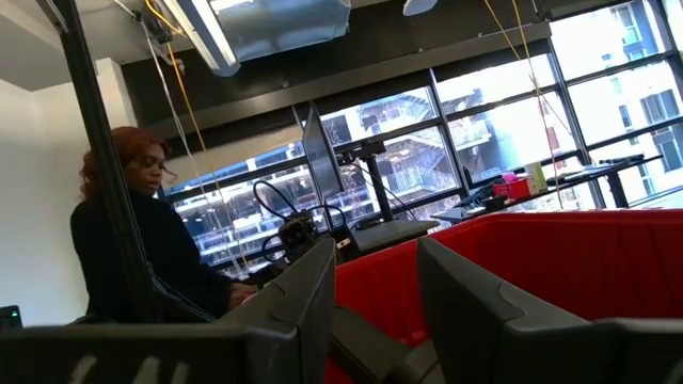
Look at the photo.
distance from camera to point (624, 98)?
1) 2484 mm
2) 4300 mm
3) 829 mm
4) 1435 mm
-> 2) 4300 mm
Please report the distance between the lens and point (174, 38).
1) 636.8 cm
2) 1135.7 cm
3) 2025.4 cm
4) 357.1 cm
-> 4) 357.1 cm
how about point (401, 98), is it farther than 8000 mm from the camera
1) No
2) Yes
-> 1) No
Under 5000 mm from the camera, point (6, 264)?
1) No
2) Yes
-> 2) Yes
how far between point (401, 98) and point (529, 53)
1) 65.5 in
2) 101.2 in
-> 1) 65.5 in
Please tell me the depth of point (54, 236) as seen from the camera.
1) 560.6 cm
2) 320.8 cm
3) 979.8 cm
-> 2) 320.8 cm
